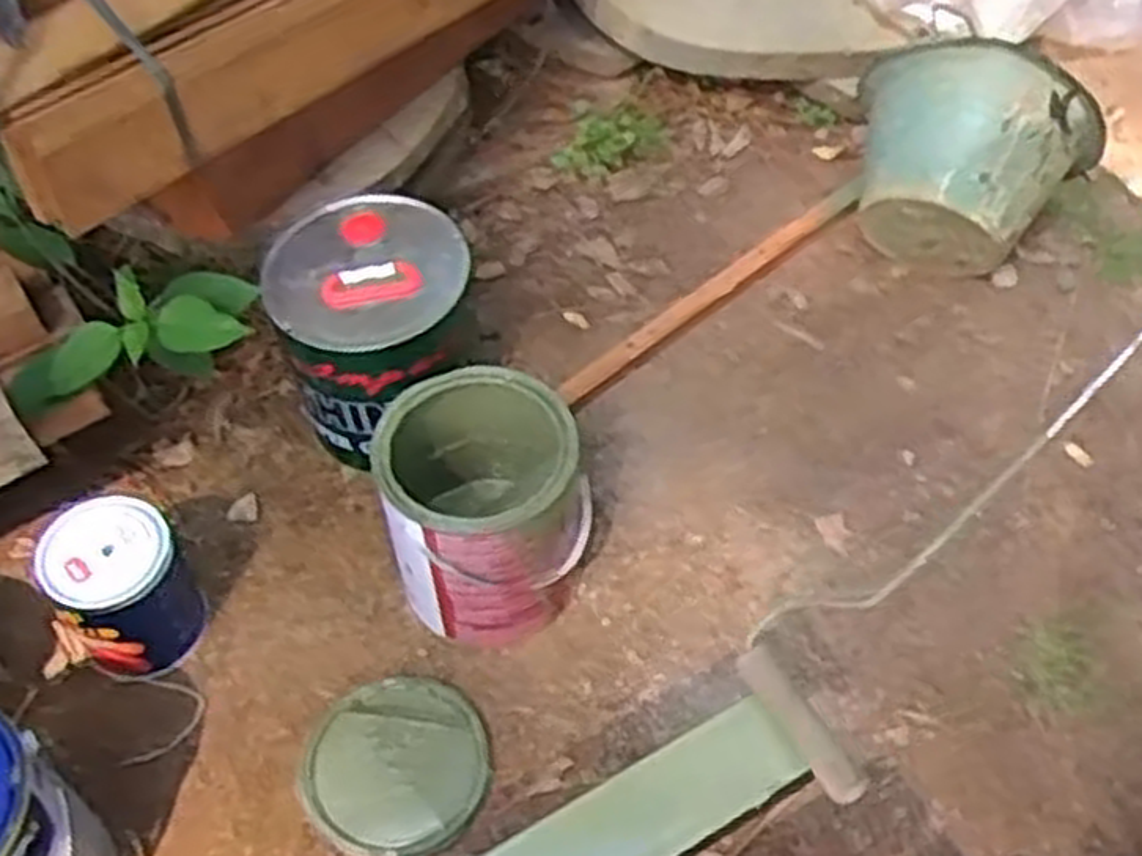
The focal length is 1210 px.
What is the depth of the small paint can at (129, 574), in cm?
105.2
